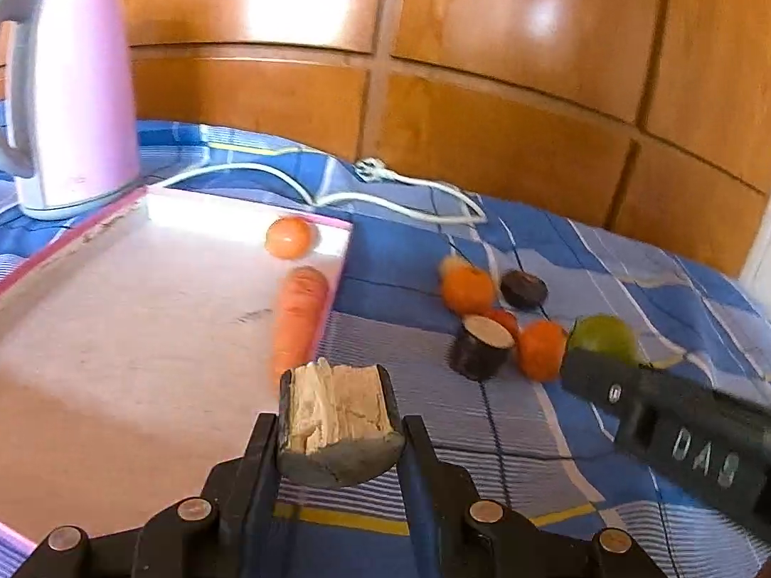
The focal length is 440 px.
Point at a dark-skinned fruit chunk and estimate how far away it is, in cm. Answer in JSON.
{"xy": [338, 434], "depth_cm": 9.8}
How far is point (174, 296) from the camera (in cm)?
27.0
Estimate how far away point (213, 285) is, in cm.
28.7
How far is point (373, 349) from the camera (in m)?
0.262
